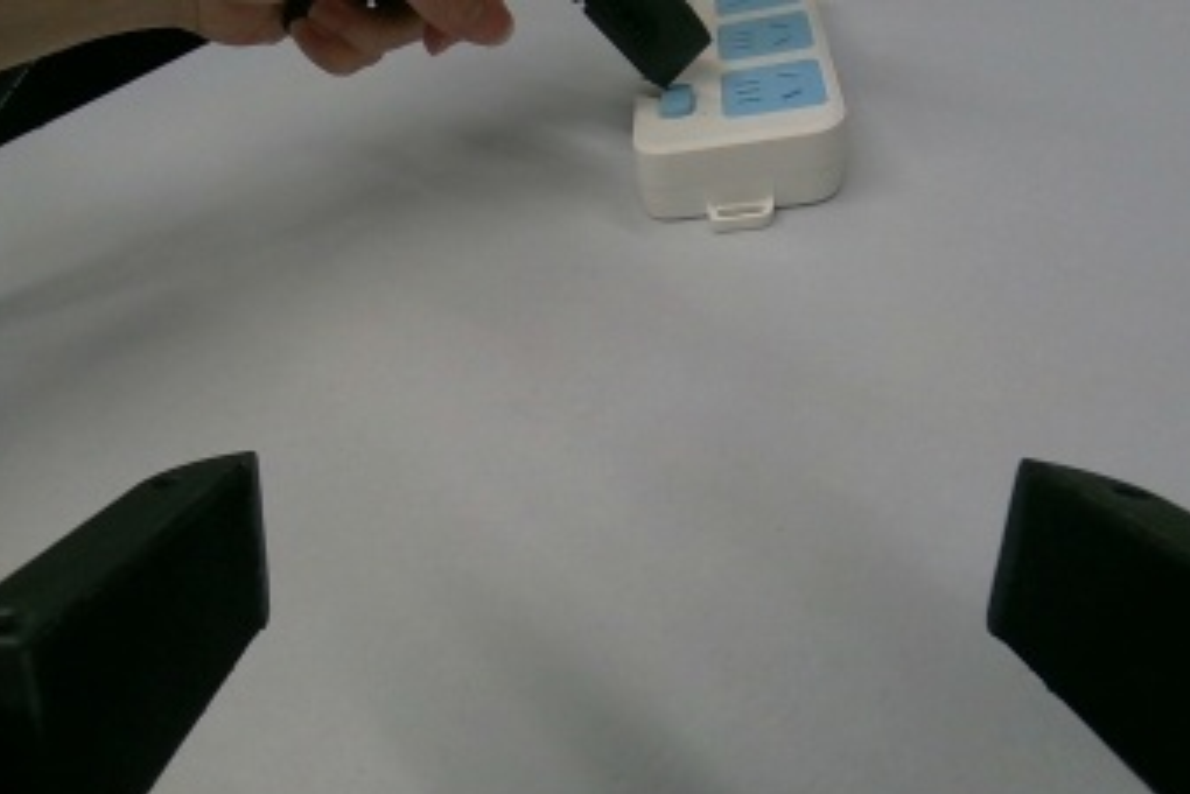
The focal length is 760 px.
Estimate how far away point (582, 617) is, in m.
0.18
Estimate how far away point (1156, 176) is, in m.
0.23
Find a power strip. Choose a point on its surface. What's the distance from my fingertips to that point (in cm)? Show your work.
Where the fingertips would meet: at (608, 463), depth ≈ 11.2 cm
Power strip: at (736, 131), depth ≈ 24.9 cm
Forward = object depth - fingertip depth = 24.9 - 11.2 = 13.7 cm
Right of the fingertips ≈ 5.3 cm
Down from the fingertips ≈ -10.1 cm
Total distance = sqrt(forward^2 + right^2 + down^2) = sqrt(13.7^2 + 5.3^2 + (-10.1)^2) = 17.8 cm
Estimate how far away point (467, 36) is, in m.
0.27
